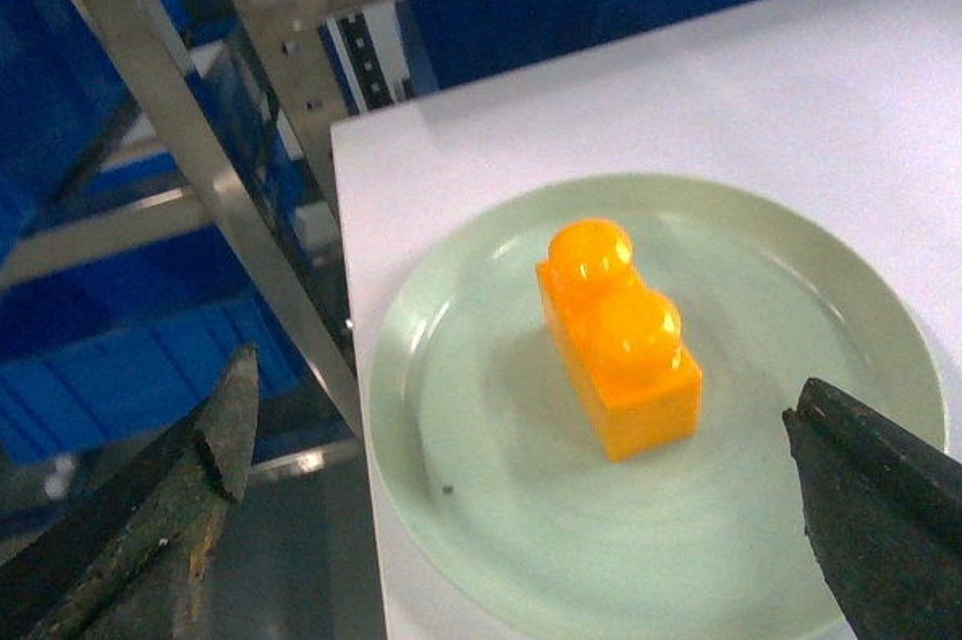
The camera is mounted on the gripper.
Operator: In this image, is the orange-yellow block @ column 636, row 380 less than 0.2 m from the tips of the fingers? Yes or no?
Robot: yes
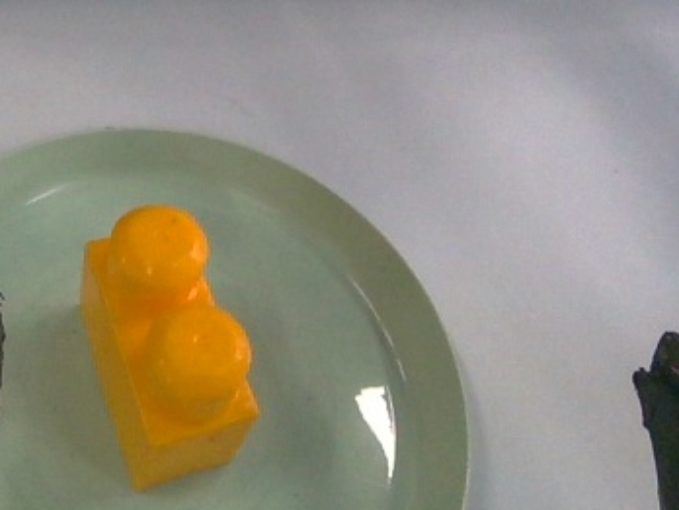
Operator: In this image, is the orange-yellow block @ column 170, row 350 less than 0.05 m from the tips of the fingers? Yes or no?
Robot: no
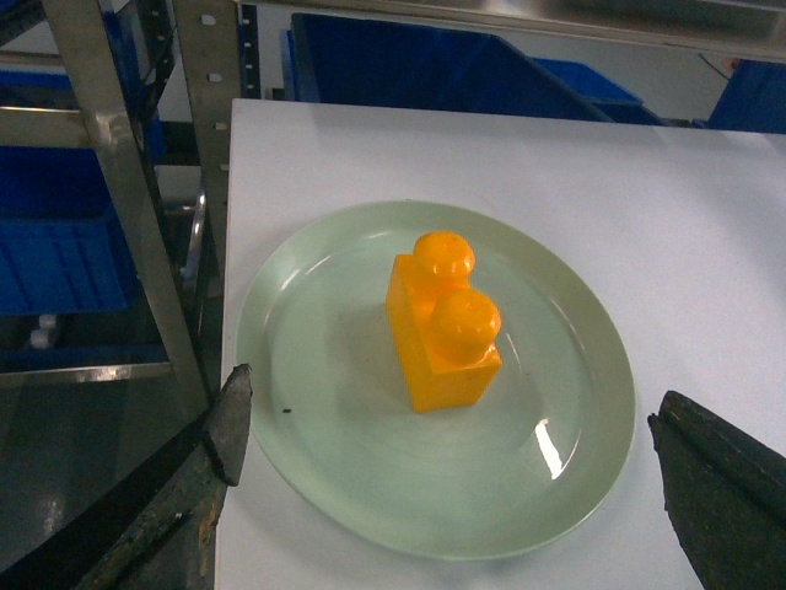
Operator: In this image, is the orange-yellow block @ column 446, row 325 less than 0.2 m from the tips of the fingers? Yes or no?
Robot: yes
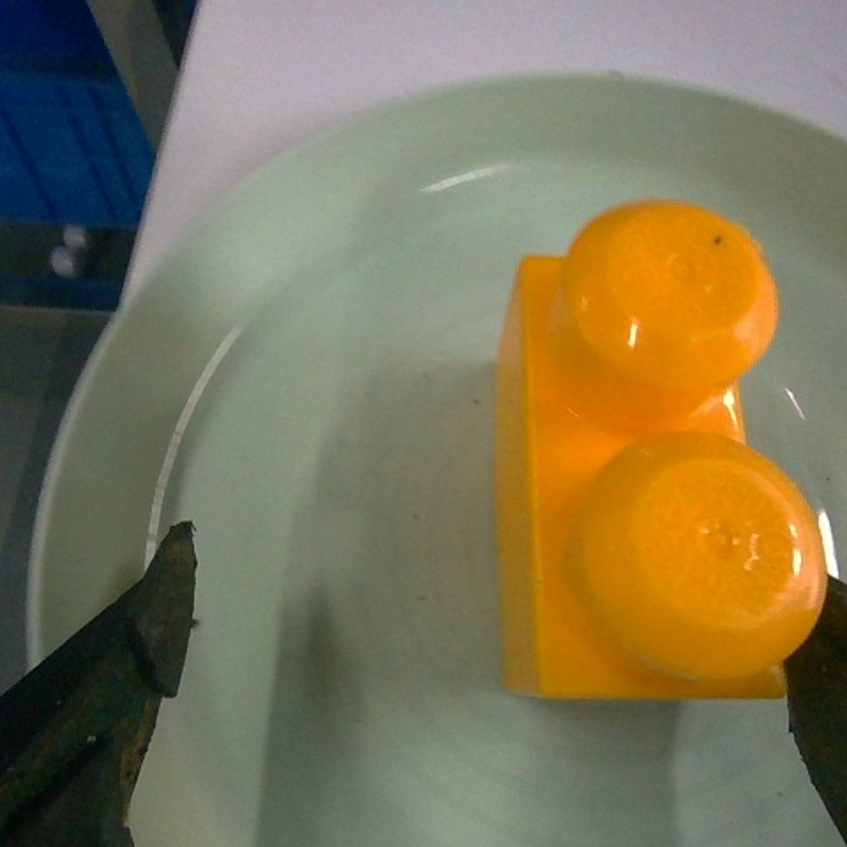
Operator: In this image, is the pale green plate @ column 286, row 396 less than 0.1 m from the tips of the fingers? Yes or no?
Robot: yes
